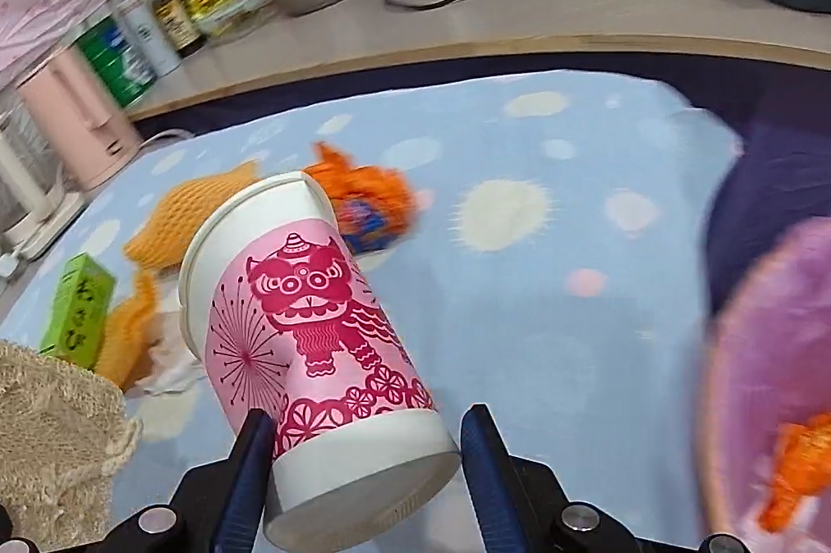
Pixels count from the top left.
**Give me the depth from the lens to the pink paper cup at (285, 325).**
Around 11.1 centimeters.

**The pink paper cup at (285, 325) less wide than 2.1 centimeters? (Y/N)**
N.

